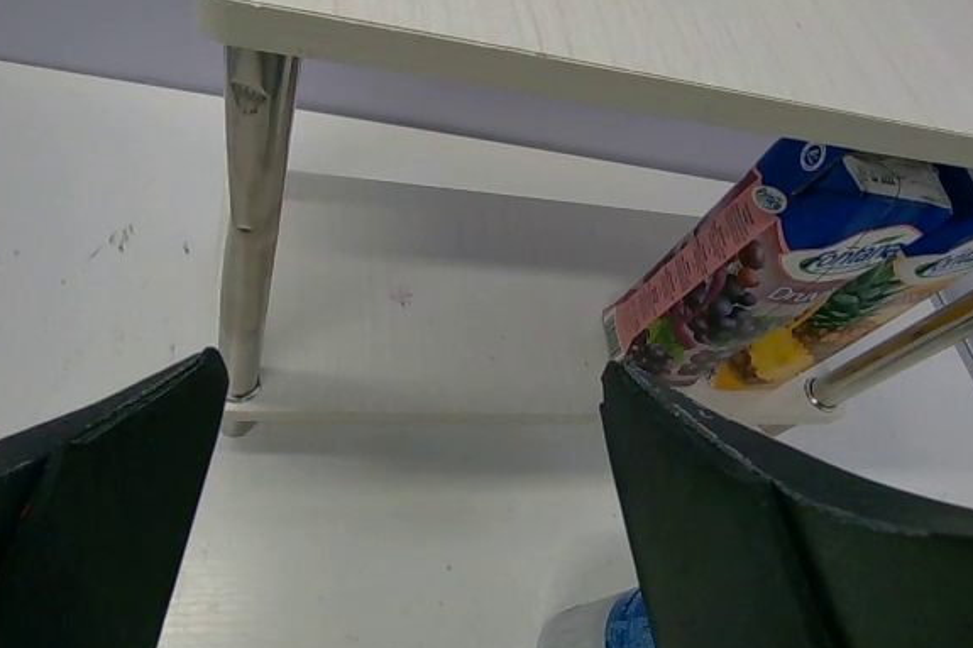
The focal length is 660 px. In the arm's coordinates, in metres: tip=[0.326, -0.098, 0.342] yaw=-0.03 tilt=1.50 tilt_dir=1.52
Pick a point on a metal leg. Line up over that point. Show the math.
Metal leg: at (261, 78)
Going straight down, the gripper lands at: (274, 615)
Gap right in the image: about -0.050 m
Gap up in the image: about 0.104 m
Image right, in the arm's axes = (cos(yaw), sin(yaw)) = (cos(-0.03), sin(-0.03)) = (1.000, -0.030)
Image up, in the arm's axes = (-sin(yaw), cos(yaw)) = (0.030, 1.000)
Move = gap right * image right + gap up * image up = -0.050 * (1.000, -0.030) + 0.104 * (0.030, 1.000) = (-0.047, 0.105) m
Goal = tip + move = (0.326, -0.098) + (-0.047, 0.105) = (0.279, 0.007) m
Distance to move = sqrt((-0.047)^2 + 0.105^2) = 0.115 m
Lined up to begin with (within 0.02 m)? 0.115 >= 0.02, so no
